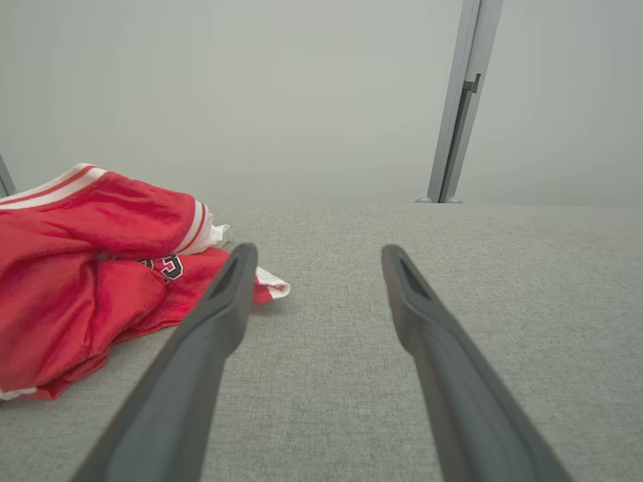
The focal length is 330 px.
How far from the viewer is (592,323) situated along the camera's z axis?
24.4 cm

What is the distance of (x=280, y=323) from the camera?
0.817 ft

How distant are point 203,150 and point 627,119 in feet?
2.901

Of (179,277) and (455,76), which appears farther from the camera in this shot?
(455,76)

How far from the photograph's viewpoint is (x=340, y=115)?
66.0cm

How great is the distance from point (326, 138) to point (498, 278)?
49.0 centimetres

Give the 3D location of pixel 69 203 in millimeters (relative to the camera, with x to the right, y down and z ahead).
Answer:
(-185, -28, 243)

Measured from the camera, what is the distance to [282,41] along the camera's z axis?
593mm

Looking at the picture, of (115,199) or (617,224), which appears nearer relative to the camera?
(115,199)

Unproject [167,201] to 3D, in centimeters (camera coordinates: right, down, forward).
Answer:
(-11.6, -3.0, 25.0)

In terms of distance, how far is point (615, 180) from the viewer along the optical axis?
2.303 feet

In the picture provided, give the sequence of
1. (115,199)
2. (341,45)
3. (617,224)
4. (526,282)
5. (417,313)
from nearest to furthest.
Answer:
(417,313) < (115,199) < (526,282) < (617,224) < (341,45)

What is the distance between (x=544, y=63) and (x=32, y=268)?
79.1 cm

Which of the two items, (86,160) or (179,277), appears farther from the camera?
(86,160)

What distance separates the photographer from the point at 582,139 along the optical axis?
0.661 meters

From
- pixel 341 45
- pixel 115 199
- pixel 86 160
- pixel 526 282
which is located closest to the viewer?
pixel 115 199

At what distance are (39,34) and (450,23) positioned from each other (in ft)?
2.492

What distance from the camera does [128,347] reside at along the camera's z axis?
0.234 metres

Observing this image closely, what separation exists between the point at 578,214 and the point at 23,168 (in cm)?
106.6

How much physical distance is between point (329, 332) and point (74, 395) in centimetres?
16.6

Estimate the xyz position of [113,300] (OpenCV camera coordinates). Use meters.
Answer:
(-0.138, 0.039, 0.222)

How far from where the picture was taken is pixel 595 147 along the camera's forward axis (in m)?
0.667

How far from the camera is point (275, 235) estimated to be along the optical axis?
356 millimetres
